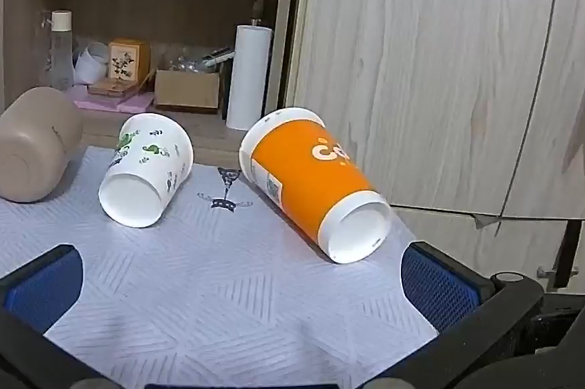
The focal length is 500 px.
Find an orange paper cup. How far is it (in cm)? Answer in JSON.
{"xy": [288, 153], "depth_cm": 40.9}
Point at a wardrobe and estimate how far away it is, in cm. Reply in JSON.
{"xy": [451, 45], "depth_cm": 66.3}
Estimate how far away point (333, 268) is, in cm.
36.2
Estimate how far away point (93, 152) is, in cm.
51.0
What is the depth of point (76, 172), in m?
0.46
